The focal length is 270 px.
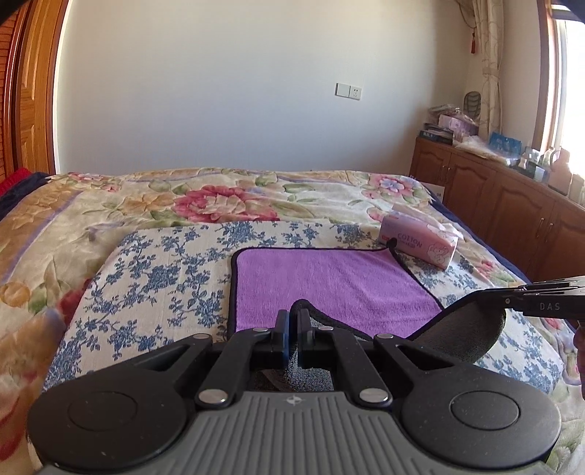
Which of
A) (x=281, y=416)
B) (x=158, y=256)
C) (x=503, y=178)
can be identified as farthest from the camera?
(x=503, y=178)

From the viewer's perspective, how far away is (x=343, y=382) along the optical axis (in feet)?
0.233

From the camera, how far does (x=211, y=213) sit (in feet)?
2.011

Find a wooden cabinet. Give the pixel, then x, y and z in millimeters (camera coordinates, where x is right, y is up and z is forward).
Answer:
[512,215], at (1080, 187, 1026)

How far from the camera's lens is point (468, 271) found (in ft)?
1.563

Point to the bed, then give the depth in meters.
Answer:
[109, 212], 0.561 meters

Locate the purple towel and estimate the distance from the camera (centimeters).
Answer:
[329,281], 38.7 centimeters

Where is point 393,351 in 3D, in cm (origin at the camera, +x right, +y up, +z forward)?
(3.2, -3.2, 8.1)

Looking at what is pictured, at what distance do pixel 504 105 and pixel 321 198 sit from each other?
161.7 cm

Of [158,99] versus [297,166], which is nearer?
[158,99]

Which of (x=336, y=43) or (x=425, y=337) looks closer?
(x=425, y=337)

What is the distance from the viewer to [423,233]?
1.551 ft

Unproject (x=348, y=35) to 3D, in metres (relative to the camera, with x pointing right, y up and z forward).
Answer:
(0.342, 1.375, 1.289)

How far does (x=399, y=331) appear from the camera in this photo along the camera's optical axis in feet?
1.003

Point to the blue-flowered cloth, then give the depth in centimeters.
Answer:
[164, 278], 35.1 centimeters

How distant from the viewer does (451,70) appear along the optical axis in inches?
57.98

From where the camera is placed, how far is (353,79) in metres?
1.453

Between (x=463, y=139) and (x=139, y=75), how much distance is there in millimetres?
2017

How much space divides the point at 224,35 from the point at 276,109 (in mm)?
587

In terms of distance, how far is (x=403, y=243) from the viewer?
50.2 cm

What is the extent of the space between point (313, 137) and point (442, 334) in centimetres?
162.2
